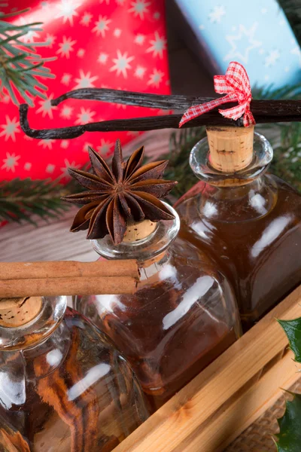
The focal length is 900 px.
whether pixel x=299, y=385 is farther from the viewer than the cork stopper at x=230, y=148 Yes.
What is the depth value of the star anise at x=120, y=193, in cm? 30.0 cm.
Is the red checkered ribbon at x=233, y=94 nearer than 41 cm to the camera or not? Yes.
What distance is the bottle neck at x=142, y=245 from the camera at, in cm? 29.9 cm.
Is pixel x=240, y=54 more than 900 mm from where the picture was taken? No.
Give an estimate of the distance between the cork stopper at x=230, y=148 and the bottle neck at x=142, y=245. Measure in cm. 5.0 cm.
